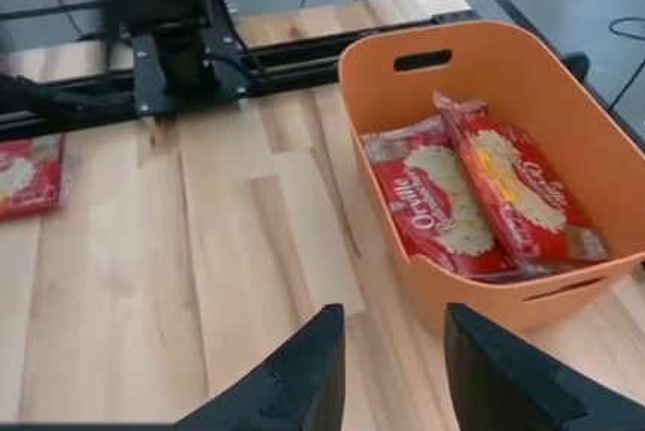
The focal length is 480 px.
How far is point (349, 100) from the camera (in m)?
0.438
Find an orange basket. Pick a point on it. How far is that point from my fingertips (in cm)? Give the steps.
Where the fingertips would meet: at (400, 320), depth ≈ 10.9 cm
Orange basket: at (504, 70), depth ≈ 46.7 cm
Forward = object depth − fingertip depth = 46.7 − 10.9 = 35.8 cm
Right of the fingertips ≈ 13.5 cm
Down from the fingertips ≈ -18.1 cm
Total distance = √(forward² + right² + down²) = √(35.8² + 13.5² + (-18.1)²) = 42.3 cm
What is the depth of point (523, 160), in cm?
42.9
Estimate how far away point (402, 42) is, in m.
0.445
